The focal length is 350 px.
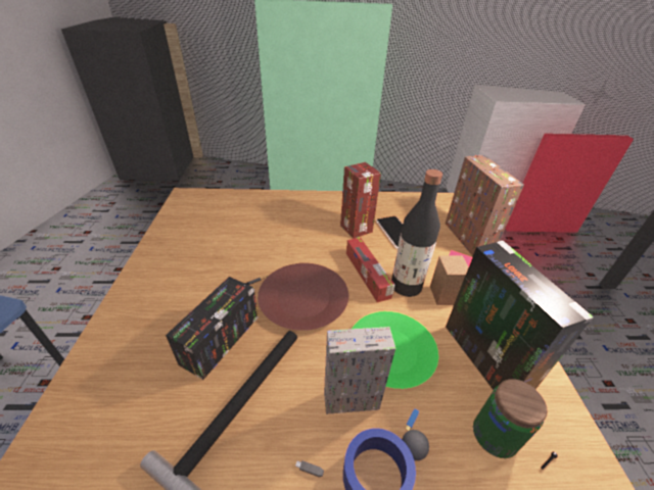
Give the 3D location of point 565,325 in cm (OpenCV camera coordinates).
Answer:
(32.9, 11.1, 48.2)

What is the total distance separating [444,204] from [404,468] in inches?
32.29

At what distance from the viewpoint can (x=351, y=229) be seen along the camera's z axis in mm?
975

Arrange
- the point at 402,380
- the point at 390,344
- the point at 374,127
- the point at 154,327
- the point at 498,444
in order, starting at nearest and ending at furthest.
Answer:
the point at 390,344 < the point at 498,444 < the point at 402,380 < the point at 154,327 < the point at 374,127

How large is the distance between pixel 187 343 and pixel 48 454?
255 mm

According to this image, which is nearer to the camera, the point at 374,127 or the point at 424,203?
the point at 424,203

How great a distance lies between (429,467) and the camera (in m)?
0.542

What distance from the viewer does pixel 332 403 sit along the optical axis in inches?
22.74

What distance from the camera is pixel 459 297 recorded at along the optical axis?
68.5cm

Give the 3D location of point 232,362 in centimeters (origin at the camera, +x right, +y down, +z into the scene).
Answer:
(-18.1, 22.7, 67.1)

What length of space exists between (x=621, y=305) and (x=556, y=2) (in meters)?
1.755

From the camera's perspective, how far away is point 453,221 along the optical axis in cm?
100.8

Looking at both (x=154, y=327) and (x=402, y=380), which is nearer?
(x=402, y=380)

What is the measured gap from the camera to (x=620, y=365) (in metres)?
1.615

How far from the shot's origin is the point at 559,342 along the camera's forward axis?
51.0 centimetres

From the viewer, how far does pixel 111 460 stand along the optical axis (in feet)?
1.756

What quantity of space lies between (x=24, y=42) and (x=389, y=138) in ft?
7.799

